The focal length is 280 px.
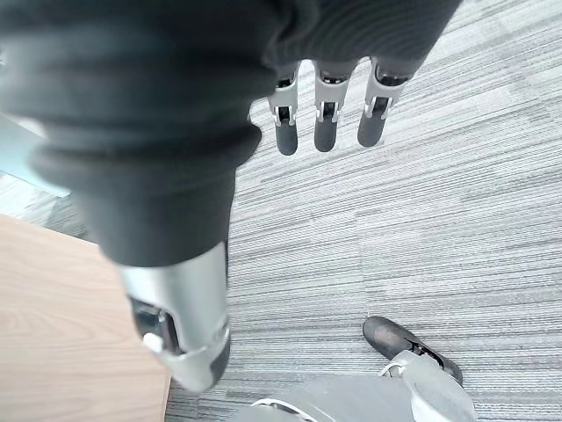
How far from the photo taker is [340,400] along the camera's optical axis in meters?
0.20

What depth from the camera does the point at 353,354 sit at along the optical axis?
0.59m

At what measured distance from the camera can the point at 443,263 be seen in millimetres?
562

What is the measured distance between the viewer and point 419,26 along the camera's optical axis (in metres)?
0.07

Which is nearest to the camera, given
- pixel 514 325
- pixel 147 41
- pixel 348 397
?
pixel 147 41

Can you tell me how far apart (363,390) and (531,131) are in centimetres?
64.3

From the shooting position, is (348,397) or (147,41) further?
(348,397)

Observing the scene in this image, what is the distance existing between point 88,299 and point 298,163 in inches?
25.77

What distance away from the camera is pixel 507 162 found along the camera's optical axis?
559mm

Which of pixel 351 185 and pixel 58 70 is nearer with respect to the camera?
pixel 58 70

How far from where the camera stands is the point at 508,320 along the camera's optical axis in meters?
0.48

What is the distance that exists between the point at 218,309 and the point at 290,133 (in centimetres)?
13.4

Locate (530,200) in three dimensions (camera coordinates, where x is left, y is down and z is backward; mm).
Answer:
(-494, -45, -520)

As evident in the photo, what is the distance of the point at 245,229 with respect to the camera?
86.3cm

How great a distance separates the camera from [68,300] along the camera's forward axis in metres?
0.62

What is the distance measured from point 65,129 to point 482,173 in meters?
0.72

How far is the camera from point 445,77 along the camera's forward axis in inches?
26.62

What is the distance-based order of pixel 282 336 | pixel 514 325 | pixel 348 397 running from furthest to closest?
pixel 282 336
pixel 514 325
pixel 348 397

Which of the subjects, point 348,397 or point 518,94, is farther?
point 518,94

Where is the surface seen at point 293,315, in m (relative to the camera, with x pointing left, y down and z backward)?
(-0.064, 0.223, -0.684)

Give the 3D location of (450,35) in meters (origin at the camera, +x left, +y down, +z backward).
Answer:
(-0.466, -0.481, -0.704)

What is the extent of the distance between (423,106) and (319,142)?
639 mm

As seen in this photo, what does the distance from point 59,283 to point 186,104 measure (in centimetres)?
73.1
